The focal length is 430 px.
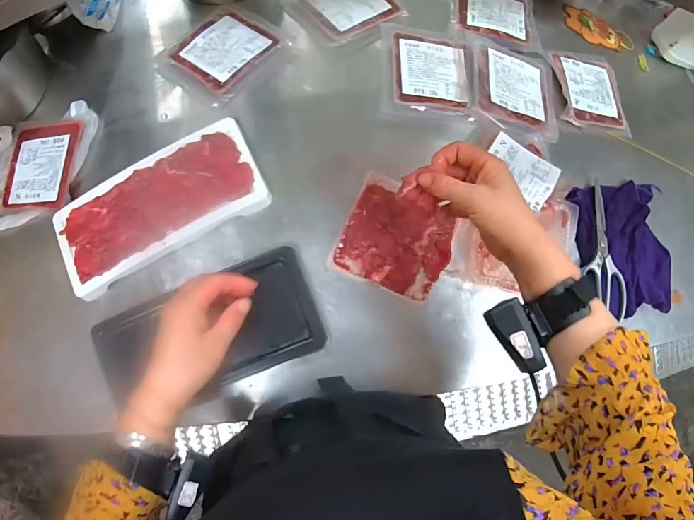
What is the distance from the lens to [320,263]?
53.4 centimetres

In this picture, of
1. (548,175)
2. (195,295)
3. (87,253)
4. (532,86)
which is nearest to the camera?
(195,295)

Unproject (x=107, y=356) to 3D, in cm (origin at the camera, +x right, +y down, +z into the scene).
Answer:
(-30.7, 11.6, 48.4)

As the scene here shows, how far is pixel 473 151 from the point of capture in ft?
1.265

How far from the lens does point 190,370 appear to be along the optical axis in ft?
1.090

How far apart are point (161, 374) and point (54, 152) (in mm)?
419

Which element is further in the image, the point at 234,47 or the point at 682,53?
the point at 682,53

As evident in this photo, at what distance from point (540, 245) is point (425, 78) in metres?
0.344

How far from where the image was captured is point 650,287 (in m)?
0.566

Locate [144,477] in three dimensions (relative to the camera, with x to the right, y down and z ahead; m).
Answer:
(-0.172, 0.178, 0.301)

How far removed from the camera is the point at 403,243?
53.6cm

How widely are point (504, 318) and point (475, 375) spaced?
3.573ft

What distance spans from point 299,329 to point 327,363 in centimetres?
5.8

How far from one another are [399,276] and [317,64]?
0.322 meters

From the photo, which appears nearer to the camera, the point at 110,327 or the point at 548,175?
the point at 110,327

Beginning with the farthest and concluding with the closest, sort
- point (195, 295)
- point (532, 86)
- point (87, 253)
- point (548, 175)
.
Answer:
1. point (532, 86)
2. point (548, 175)
3. point (87, 253)
4. point (195, 295)

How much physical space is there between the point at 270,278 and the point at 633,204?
22.49 inches

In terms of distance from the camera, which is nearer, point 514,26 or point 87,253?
point 87,253

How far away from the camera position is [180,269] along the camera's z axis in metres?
0.522

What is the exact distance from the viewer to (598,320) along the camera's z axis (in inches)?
12.62

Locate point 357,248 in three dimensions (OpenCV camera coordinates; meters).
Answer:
(0.013, -0.015, 0.539)

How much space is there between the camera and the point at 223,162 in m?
0.522

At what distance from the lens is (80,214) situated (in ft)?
1.628
